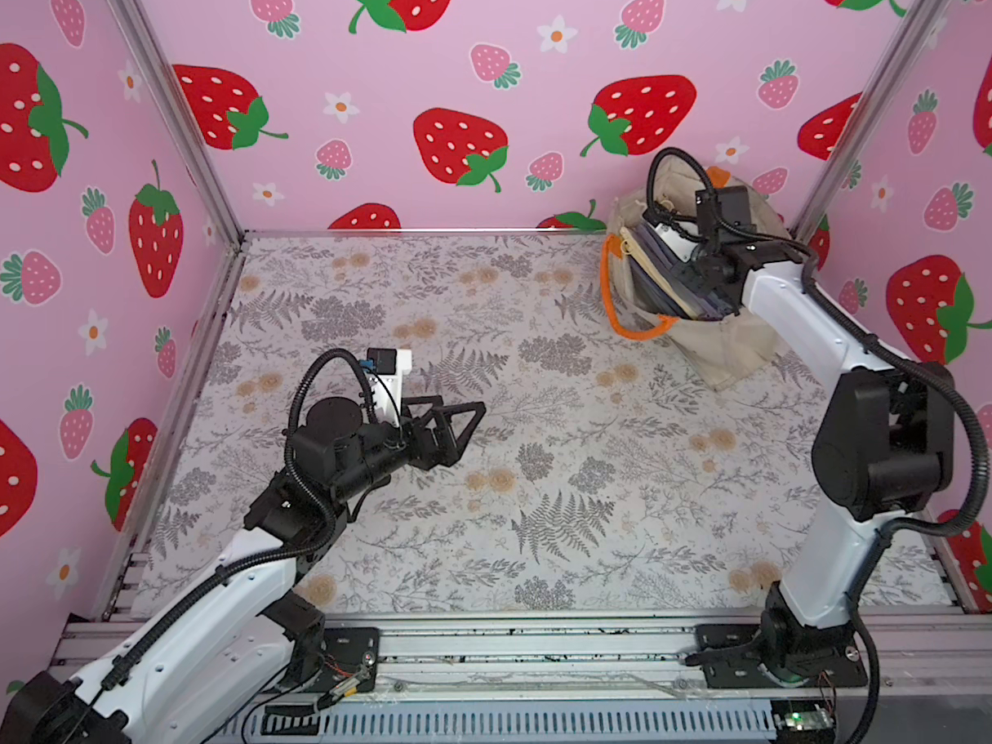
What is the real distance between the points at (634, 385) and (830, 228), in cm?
56.4
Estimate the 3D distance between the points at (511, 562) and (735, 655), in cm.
30.2
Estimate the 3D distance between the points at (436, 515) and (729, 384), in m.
0.53
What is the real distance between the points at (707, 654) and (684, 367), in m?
0.44
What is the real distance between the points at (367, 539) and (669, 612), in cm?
42.8
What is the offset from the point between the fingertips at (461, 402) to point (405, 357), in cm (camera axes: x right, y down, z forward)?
-6.5, -6.5, -5.9
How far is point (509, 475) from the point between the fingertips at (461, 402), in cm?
21.0
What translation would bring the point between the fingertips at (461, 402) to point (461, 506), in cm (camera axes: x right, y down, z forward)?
-0.5, 17.6, 11.4
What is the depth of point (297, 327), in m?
1.10
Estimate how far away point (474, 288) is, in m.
1.15
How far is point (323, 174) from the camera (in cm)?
116.4
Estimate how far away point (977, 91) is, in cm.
82.6
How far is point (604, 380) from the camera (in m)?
1.02
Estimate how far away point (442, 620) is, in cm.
81.3
